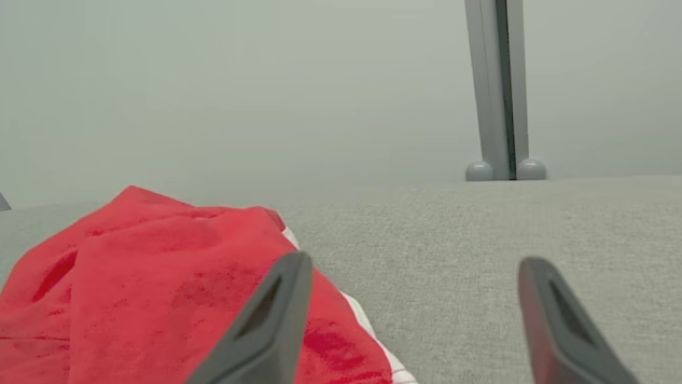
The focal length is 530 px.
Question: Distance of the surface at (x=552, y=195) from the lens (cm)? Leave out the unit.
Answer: 38.1

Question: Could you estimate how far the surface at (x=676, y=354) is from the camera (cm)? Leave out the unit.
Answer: 21.8

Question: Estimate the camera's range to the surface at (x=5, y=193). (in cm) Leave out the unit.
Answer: 112.0

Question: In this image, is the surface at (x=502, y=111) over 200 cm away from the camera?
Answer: no

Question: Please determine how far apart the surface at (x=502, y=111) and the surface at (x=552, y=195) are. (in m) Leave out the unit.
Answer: 0.309

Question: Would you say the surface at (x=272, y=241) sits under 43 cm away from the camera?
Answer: yes

